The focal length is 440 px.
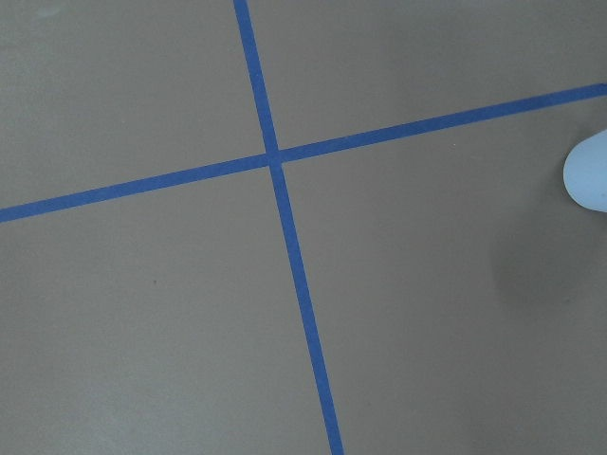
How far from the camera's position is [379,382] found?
1.158 ft

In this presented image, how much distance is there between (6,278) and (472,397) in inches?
15.00

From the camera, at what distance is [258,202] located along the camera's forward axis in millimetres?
342

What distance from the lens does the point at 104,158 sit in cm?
33.7

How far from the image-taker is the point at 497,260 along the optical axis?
350 millimetres

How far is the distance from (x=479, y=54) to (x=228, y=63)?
195 mm

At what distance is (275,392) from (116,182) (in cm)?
20.7

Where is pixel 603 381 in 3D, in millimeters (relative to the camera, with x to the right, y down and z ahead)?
(246, 125, 359)

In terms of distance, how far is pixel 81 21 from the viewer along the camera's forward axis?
33.1cm

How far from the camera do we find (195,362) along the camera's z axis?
1.141 feet

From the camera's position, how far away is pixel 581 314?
35.5 centimetres

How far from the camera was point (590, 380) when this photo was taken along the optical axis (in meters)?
0.359

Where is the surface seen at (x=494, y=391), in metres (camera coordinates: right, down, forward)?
(0.155, 0.131, 0.356)

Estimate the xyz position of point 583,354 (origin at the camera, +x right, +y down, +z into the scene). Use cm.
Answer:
(22.8, 10.3, 35.7)

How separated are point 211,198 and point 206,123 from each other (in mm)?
57

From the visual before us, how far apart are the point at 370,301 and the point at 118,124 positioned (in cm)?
23.9

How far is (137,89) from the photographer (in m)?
0.335
